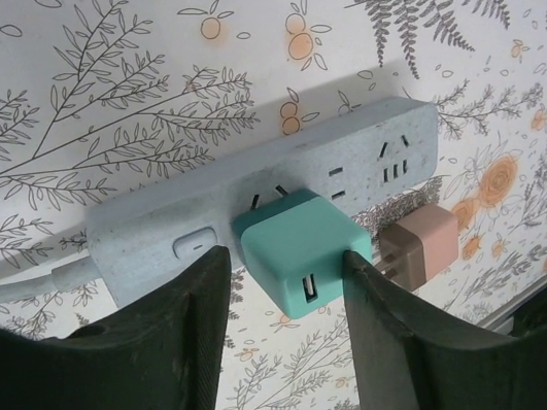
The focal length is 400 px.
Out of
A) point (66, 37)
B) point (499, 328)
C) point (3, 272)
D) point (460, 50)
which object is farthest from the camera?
point (499, 328)

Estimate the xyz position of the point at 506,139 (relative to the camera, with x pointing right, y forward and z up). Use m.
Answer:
(0.165, 0.281, 0.046)

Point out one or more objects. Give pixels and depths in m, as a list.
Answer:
- power strip [151, 236]: 0.158 m
- teal plug [298, 241]: 0.148 m

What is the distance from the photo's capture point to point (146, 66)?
6.27 inches

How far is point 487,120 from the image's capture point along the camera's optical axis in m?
0.26

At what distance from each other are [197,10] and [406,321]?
140mm

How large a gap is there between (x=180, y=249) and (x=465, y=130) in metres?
0.20

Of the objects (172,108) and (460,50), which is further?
(460,50)

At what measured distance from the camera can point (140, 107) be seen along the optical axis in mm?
164

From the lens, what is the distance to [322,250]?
142 millimetres

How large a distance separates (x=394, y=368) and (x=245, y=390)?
0.21 metres

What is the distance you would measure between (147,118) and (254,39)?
57 mm

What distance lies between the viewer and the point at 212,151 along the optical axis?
186mm

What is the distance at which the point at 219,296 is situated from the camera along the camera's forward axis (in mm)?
126

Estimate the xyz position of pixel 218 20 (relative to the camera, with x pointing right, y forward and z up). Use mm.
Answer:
(-22, 164, 75)

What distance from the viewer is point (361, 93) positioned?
21.0 centimetres

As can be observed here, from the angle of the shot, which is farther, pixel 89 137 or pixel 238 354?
pixel 238 354

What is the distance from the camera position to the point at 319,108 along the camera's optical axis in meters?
0.20
